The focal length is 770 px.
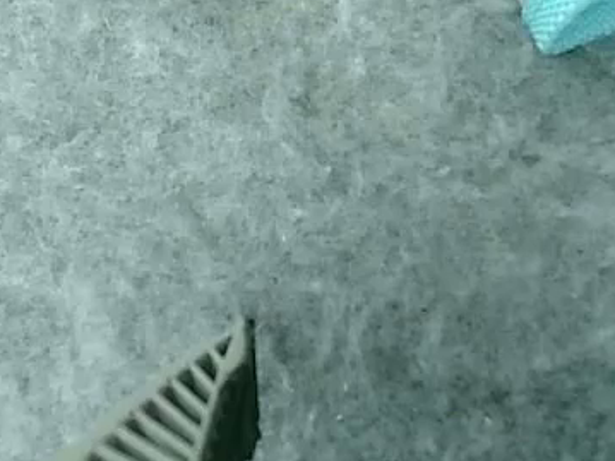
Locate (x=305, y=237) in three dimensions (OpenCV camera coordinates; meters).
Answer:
(0.000, 0.001, 0.158)

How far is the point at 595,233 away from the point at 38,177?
117 mm

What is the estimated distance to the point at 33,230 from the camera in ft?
0.553

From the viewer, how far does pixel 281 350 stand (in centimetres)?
15.3

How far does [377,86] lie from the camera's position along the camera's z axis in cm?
16.3

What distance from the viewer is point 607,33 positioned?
0.500 ft

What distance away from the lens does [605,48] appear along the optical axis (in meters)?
0.156

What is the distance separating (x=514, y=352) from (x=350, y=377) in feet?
0.104

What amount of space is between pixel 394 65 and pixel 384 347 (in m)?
0.059

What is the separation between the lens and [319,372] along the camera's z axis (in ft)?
0.494

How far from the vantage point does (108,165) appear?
16.9 cm

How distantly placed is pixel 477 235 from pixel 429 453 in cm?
4.3

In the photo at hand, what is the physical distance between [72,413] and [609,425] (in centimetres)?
10.4

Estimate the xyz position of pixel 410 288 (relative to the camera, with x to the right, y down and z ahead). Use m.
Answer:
(0.020, 0.011, 0.151)

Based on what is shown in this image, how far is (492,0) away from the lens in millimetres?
163

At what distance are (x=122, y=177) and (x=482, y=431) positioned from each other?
3.57 inches

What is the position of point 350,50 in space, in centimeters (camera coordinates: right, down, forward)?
(0.9, -3.9, 16.6)

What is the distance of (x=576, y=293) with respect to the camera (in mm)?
145
